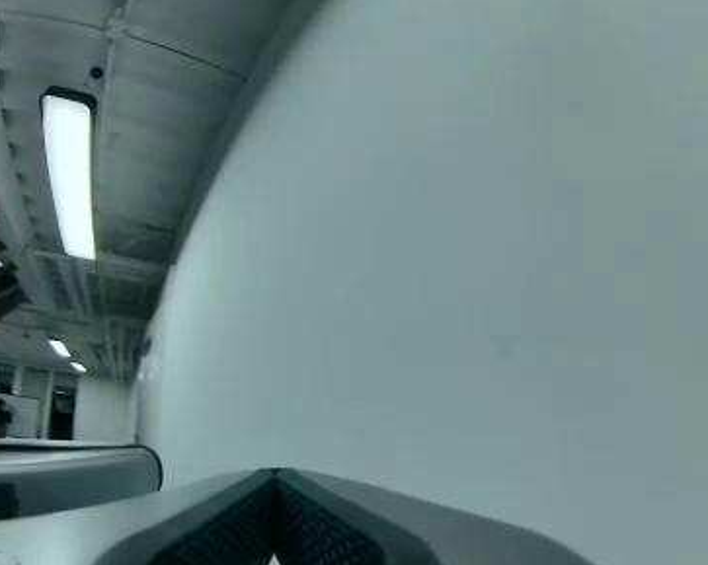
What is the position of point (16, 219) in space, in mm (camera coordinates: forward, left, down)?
(1046, 1961, -489)

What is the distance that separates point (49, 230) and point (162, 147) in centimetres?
127.1

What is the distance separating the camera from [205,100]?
102.6cm

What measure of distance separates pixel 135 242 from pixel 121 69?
4.179ft

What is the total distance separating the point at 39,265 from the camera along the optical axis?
4.858 ft

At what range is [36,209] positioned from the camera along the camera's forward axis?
3.910 feet

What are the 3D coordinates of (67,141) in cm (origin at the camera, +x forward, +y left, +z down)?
(72.5, 100.3, -58.3)

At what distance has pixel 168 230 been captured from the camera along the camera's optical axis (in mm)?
1685

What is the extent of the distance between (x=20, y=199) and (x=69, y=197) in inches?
28.33

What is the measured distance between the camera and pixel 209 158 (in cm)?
127.0

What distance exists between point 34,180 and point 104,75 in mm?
899

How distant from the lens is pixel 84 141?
758mm

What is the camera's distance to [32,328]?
2.337m

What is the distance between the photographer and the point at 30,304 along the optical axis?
1.827 meters

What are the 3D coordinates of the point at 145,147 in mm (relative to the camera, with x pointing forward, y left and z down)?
(1120, 937, -685)

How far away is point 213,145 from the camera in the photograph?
1.226 meters

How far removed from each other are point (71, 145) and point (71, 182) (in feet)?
0.700
